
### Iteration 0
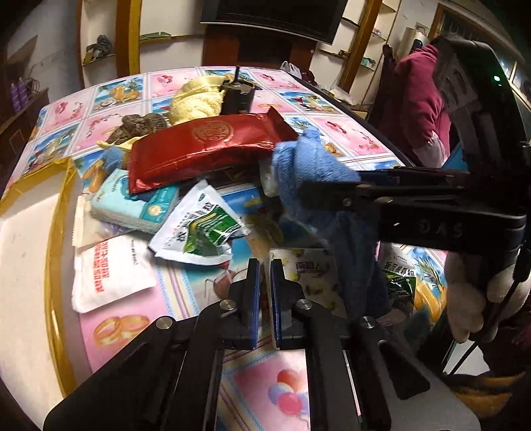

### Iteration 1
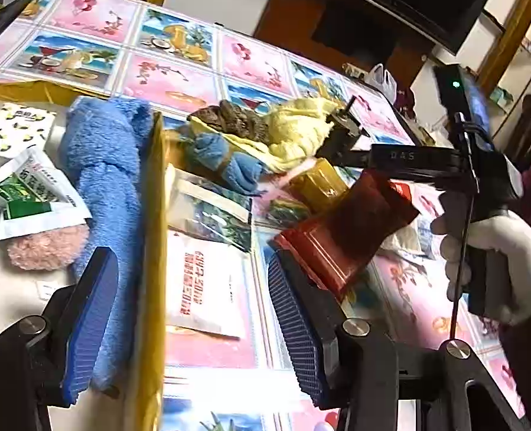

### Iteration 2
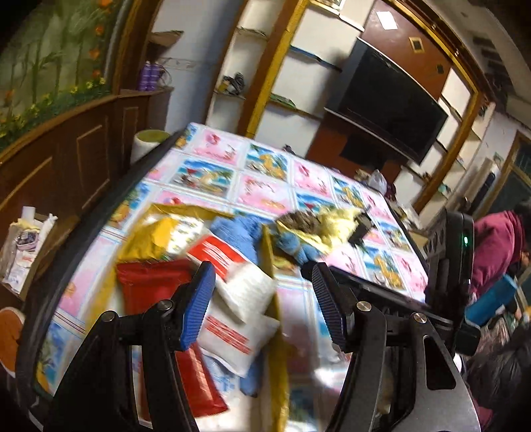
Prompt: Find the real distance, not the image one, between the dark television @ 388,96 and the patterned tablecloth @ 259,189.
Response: 155.9 centimetres

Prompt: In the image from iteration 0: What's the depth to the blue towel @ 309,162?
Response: 13.6 centimetres

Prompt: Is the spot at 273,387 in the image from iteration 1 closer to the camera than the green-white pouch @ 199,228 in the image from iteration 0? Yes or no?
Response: no

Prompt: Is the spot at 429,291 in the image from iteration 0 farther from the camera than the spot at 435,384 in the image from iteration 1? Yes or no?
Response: yes

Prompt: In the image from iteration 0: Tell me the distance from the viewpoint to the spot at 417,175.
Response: 12.0 centimetres

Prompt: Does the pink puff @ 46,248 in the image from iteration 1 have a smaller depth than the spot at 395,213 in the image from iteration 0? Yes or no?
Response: no

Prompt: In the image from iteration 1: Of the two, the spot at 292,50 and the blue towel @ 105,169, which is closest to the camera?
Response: the blue towel @ 105,169

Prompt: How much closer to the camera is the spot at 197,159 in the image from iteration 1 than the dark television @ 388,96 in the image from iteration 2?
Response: 87.7 centimetres

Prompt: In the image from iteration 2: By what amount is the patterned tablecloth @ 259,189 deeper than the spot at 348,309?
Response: 39.1 centimetres

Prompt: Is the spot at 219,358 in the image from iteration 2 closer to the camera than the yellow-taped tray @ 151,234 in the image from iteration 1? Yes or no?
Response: yes

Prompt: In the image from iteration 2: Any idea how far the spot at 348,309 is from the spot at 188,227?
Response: 24.8 centimetres

